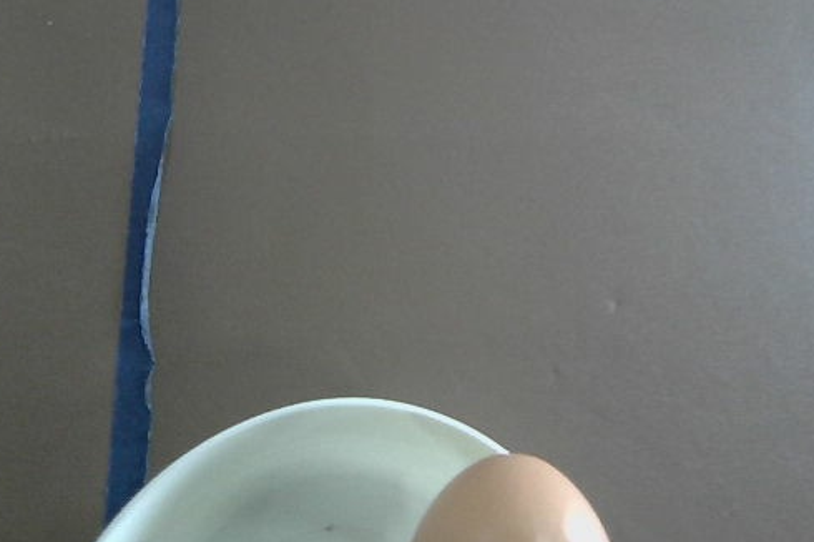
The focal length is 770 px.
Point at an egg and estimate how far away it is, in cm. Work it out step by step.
Location: (510, 522)
Endpoints: (422, 519), (598, 519)
Apparent size = 598 − 422 = 176 px
Actual size ≈ 3.7 cm
Depth = focal length × actual size ÷ apparent size = 770 × 3.7 ÷ 176 = 16.2 cm
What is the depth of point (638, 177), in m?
0.262
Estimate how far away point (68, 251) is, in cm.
21.9
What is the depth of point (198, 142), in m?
0.236
